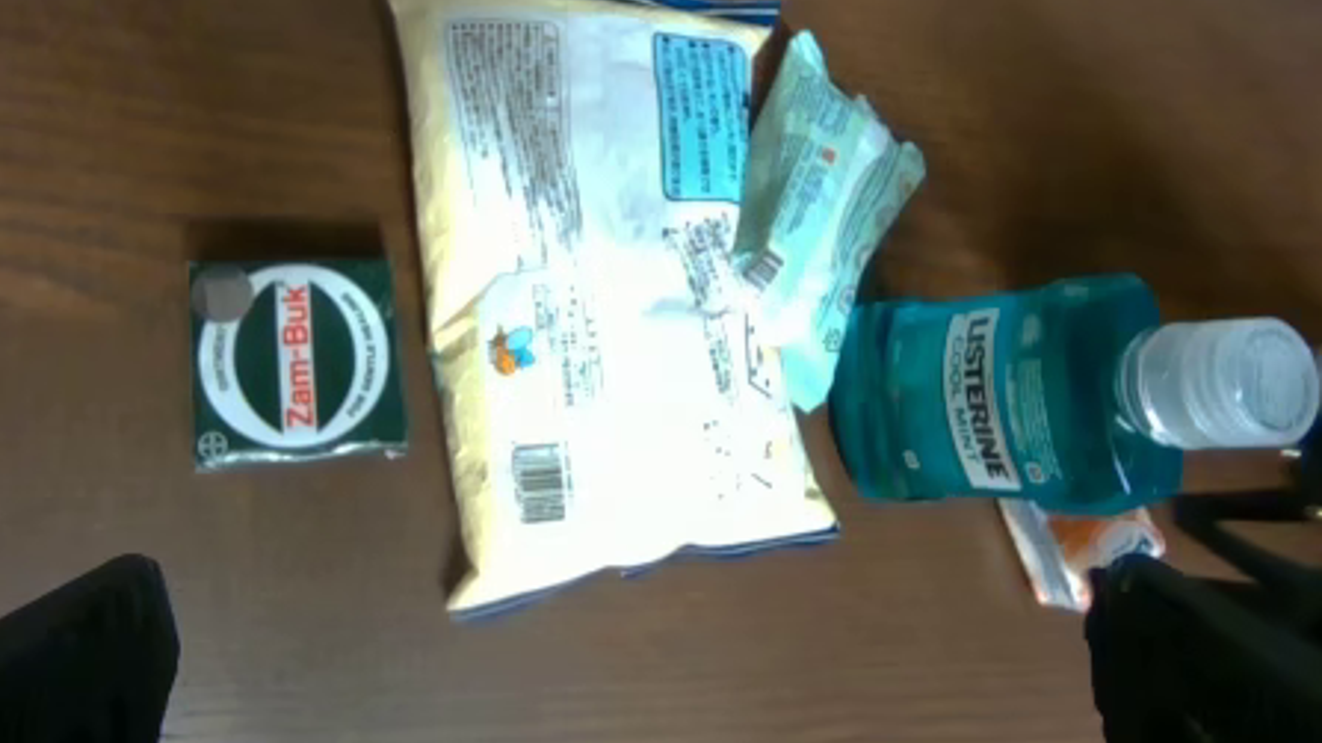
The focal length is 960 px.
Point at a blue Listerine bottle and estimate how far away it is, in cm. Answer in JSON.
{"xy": [1033, 395], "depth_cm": 28.9}
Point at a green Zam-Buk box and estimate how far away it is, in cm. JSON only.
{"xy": [297, 321], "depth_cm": 29.3}
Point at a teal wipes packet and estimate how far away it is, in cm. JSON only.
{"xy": [835, 173], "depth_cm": 36.1}
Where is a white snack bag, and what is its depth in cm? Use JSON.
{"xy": [610, 386], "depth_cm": 30.7}
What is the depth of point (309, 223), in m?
0.324
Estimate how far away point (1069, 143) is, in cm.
44.9
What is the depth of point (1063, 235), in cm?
43.9
